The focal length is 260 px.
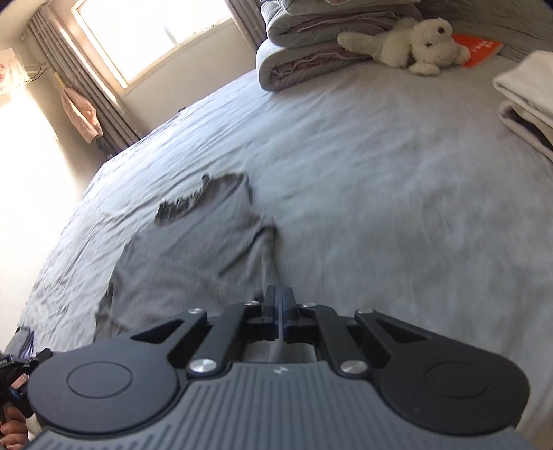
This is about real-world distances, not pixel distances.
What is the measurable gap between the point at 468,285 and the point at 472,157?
0.580 feet

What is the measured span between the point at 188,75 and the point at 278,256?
258.7 cm

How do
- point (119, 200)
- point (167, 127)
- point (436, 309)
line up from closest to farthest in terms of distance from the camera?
point (436, 309)
point (119, 200)
point (167, 127)

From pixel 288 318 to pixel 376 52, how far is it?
2.312 ft

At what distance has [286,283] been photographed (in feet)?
0.83

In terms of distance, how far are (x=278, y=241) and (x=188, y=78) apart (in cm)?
256.7

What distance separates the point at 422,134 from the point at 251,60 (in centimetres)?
241.0

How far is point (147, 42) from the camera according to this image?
187.6 cm

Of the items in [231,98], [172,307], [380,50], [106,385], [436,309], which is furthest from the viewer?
[231,98]

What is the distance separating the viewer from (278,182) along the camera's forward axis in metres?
0.39

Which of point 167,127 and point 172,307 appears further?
point 167,127

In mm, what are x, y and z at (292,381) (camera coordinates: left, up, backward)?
(-3, -35, -51)

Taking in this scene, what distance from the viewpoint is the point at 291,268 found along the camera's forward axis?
263 millimetres

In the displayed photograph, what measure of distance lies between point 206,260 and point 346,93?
0.45 meters

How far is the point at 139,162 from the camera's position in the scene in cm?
104.2

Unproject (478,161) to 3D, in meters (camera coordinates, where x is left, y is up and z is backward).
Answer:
(-0.242, 0.082, -0.234)

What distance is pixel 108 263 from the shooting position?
49.9 centimetres

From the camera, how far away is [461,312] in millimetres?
154

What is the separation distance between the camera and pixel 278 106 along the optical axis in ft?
2.06

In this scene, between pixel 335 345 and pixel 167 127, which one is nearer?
pixel 335 345

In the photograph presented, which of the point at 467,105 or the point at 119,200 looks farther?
the point at 119,200

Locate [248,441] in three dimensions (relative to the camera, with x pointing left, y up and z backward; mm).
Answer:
(5, -38, -34)

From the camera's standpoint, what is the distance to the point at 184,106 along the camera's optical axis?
91.63 inches
